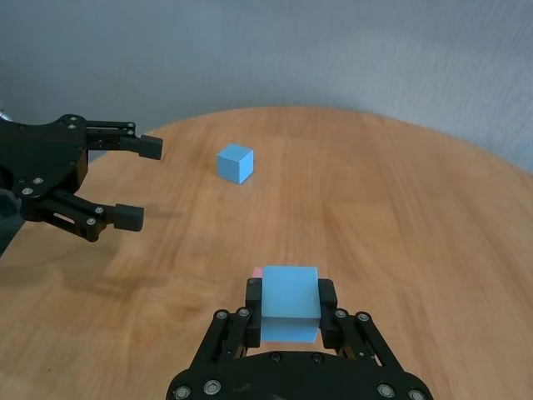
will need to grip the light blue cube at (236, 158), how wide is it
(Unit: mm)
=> ~39 millimeters
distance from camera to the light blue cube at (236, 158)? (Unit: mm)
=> ~357 millimeters
